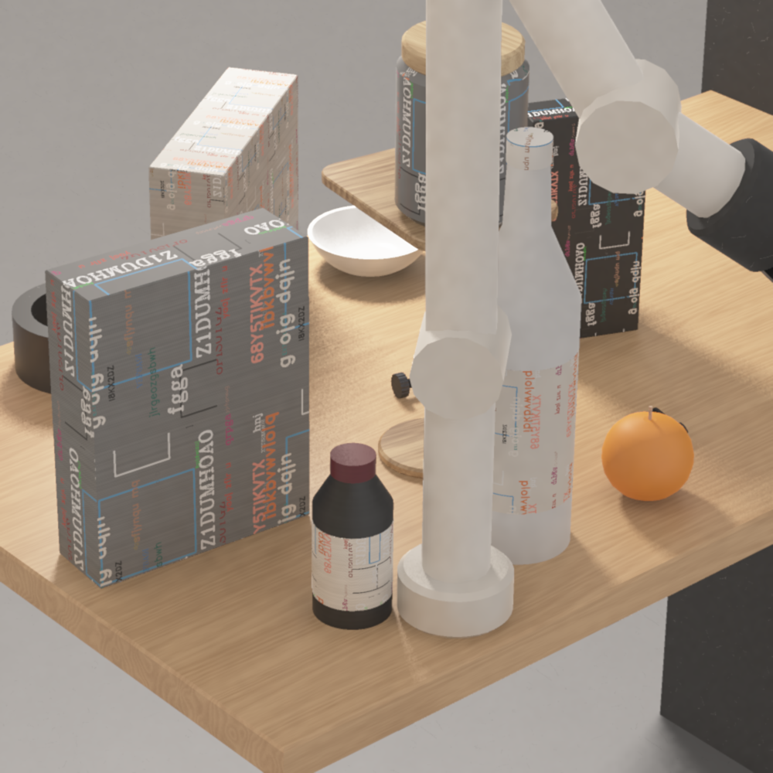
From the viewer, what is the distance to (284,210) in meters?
2.314

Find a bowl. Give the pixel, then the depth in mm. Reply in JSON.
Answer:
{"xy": [359, 243], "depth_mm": 2418}

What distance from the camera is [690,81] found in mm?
4584

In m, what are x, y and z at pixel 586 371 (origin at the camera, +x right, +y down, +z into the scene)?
(0.153, -0.012, 2.238)

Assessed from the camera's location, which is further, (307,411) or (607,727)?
(607,727)

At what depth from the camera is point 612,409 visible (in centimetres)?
218.6

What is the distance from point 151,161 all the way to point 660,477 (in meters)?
2.355

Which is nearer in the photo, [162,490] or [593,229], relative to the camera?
[162,490]

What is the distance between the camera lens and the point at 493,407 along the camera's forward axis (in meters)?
1.862

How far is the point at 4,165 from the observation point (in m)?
4.279

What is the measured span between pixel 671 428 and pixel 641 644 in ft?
3.856

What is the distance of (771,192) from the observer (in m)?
1.709

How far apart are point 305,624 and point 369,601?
0.047 meters

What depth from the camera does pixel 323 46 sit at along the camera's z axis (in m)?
4.695

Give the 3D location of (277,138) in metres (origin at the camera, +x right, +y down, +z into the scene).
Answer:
(-0.085, -0.192, 2.266)

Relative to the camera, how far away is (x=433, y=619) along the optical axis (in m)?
1.905

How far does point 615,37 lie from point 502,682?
1.524 meters
